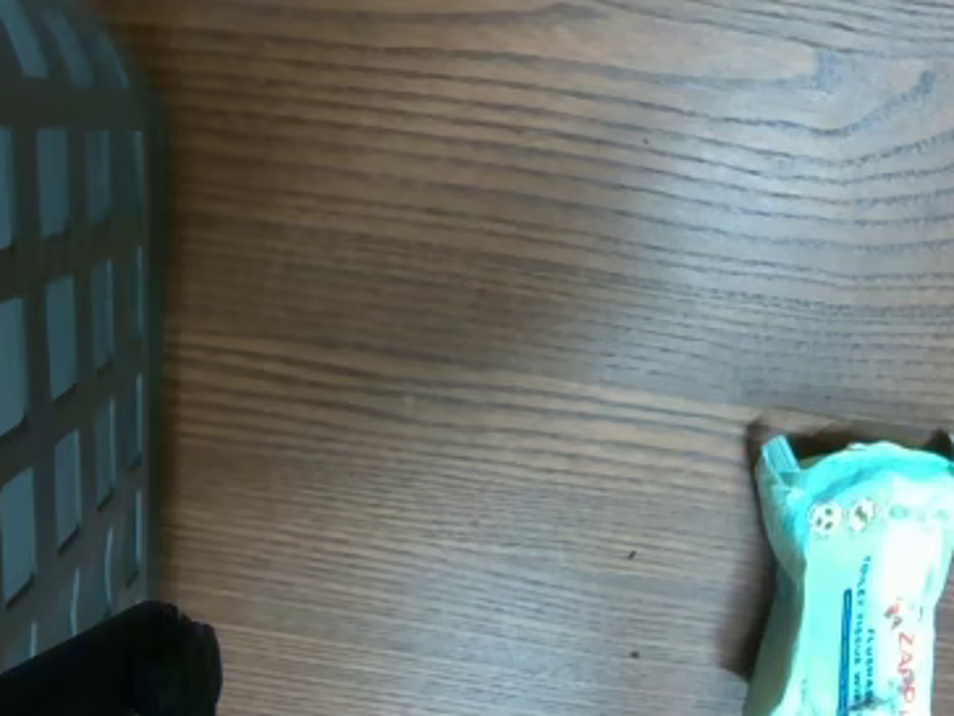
(1) fingertips—the teal packet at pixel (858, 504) distance?
Solution: 21.0 centimetres.
